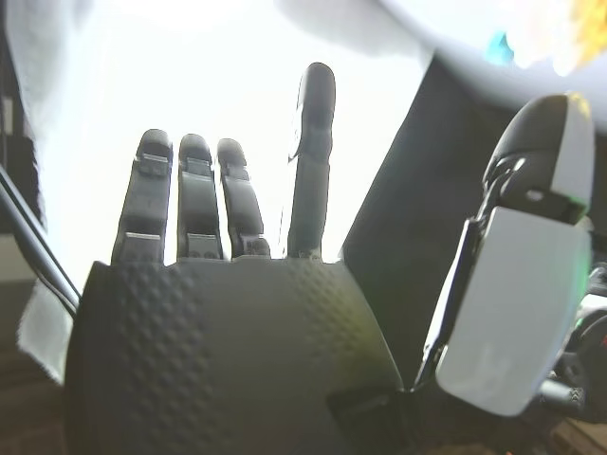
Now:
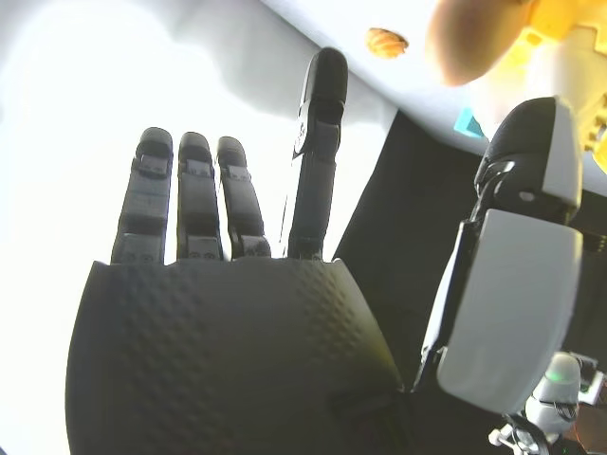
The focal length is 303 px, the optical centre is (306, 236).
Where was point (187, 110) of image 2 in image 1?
[240, 25]
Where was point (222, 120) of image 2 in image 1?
[269, 38]
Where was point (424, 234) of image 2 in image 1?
[453, 187]
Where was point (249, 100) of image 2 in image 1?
[294, 23]
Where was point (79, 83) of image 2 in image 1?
out of view
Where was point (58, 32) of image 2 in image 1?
out of view
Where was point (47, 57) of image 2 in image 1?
out of view
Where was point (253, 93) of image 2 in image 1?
[298, 17]
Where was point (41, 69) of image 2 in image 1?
out of view
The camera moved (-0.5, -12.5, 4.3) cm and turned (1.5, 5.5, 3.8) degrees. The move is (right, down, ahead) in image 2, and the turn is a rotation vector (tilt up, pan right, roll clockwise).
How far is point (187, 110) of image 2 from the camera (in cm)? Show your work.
In image 1: (240, 25)
Lens distortion: too large to triangulate
Depth: about 37.4 cm
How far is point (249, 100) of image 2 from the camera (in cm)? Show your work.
In image 1: (294, 23)
Lens distortion: too large to triangulate
Depth: about 41.7 cm
